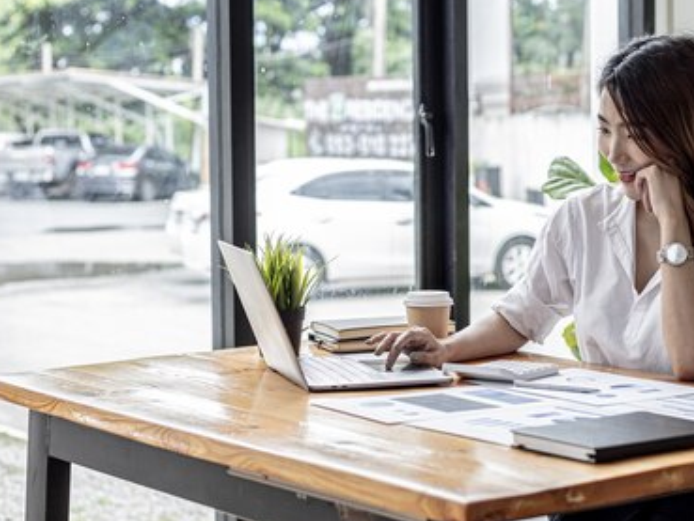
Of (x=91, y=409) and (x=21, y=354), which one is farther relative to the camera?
(x=21, y=354)

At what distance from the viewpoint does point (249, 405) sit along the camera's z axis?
2.35 metres

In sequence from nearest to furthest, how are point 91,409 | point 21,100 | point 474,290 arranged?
point 91,409 → point 21,100 → point 474,290

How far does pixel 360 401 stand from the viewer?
7.67ft

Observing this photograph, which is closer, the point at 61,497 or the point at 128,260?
the point at 61,497

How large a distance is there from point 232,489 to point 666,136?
3.31 feet

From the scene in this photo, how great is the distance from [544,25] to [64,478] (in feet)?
6.65

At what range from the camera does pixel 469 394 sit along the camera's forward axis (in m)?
2.39

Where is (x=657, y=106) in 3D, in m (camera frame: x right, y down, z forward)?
(0.52, -0.26, 2.66)

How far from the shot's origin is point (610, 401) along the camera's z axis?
2.28 m

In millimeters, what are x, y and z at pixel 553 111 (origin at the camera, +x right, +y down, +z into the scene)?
(541, -388, 4158)

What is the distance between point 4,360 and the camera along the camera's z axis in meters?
3.34

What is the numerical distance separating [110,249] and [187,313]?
23 centimetres

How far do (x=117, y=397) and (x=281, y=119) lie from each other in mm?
1343

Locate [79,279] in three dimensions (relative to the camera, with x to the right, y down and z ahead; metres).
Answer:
(-0.58, 0.04, 3.48)

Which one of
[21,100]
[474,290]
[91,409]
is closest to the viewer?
[91,409]

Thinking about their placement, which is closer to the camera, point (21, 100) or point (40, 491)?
point (40, 491)

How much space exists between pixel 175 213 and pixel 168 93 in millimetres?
267

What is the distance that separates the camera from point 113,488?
3.51 meters

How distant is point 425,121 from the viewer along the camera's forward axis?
12.7 ft

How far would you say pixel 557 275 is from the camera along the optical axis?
2898mm

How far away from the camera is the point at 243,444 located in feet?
6.67

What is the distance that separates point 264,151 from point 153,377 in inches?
42.3
